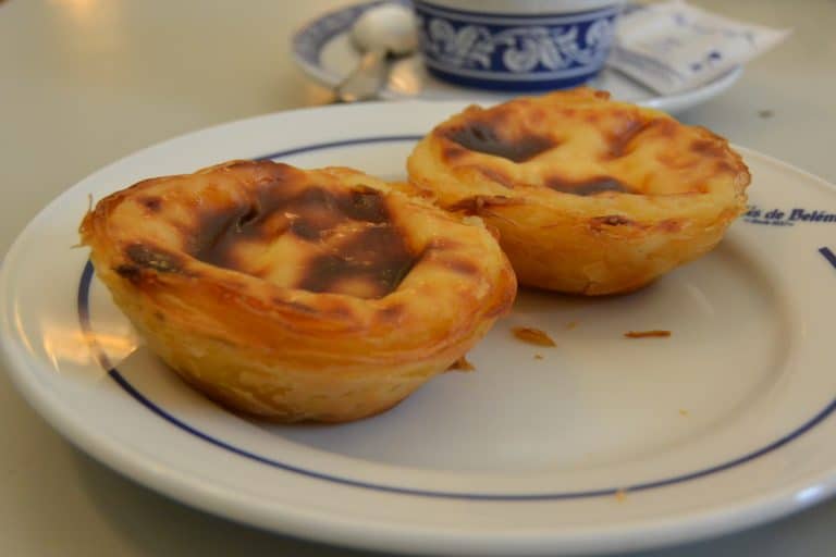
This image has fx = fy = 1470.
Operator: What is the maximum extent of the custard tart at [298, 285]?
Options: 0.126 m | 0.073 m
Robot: 0.073 m
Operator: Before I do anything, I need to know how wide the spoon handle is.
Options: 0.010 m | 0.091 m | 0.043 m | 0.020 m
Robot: 0.010 m
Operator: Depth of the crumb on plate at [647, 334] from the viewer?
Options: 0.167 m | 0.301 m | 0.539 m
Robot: 0.301 m
